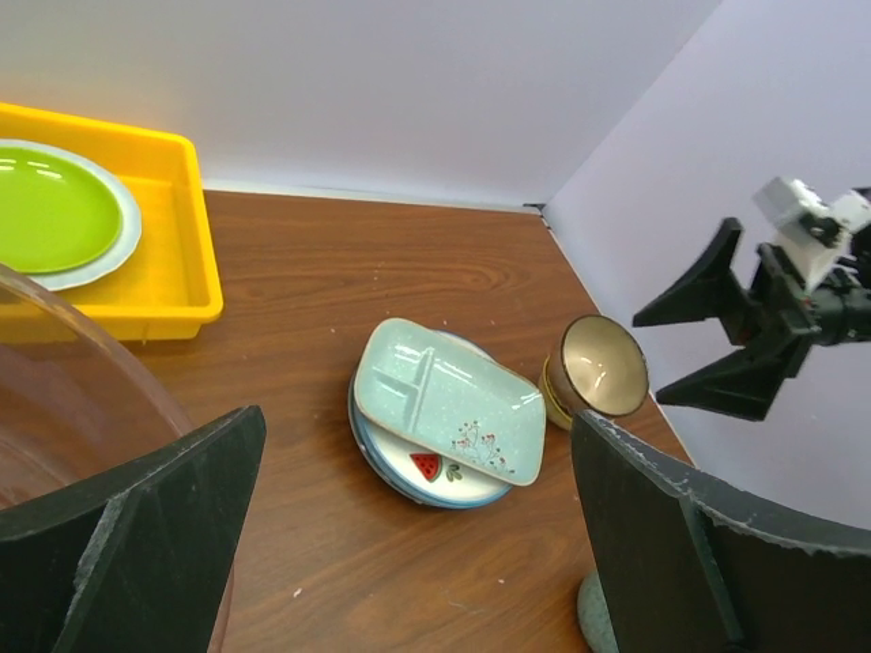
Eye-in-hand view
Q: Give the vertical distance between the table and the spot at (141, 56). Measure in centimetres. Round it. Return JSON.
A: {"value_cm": 14}
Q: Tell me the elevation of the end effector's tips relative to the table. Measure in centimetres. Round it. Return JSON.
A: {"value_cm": 37}
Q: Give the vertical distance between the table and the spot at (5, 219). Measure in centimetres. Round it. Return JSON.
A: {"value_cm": 3}
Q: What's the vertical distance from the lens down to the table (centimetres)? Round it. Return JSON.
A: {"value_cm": 49}
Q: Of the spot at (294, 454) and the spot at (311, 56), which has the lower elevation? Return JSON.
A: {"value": "spot at (294, 454)"}
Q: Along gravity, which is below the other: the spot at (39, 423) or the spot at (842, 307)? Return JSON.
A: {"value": "spot at (39, 423)"}
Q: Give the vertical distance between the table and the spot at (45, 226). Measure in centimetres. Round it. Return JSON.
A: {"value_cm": 3}
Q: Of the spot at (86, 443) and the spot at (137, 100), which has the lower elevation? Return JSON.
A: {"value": "spot at (86, 443)"}
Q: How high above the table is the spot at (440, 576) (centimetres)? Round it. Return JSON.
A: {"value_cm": 0}
